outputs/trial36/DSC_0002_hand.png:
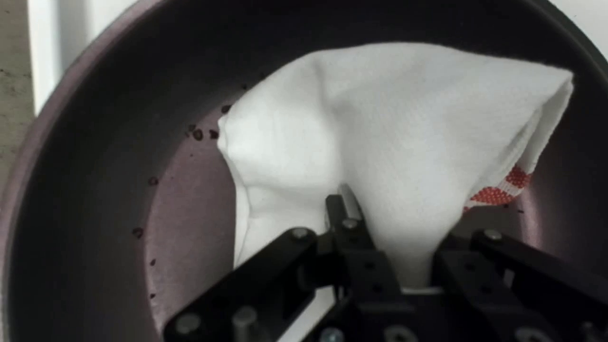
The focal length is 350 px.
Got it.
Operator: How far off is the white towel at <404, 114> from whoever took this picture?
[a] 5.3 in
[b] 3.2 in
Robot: [a]
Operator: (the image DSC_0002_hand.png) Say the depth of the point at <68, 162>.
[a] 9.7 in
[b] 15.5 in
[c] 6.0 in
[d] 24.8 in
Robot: [c]
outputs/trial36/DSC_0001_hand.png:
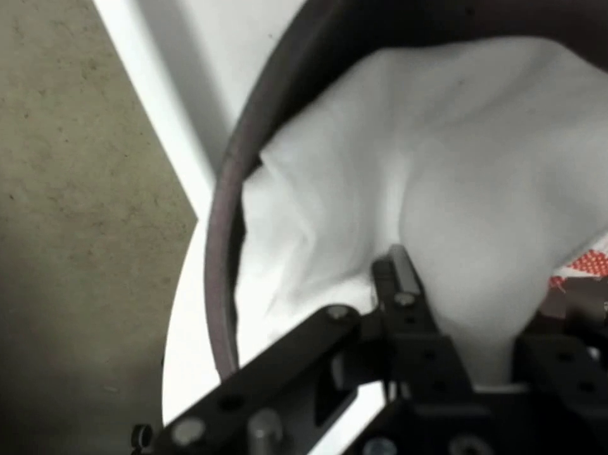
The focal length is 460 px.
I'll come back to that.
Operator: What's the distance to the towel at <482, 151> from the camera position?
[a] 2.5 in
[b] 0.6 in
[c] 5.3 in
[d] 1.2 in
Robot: [c]
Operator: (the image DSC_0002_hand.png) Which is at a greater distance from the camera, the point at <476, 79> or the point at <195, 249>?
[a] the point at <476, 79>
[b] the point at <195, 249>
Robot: [b]
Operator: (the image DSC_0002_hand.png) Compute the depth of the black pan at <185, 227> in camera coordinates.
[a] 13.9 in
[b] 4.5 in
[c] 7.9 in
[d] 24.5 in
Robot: [c]
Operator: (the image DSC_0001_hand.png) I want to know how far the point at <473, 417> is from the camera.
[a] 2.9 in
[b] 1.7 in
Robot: [a]
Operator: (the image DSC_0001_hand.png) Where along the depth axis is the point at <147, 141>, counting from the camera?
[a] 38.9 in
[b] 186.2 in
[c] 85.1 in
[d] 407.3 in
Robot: [a]
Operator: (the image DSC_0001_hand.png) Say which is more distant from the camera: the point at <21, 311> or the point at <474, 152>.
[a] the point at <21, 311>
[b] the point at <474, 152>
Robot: [a]
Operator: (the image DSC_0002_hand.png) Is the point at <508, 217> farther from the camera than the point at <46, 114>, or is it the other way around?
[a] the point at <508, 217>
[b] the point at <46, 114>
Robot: [a]
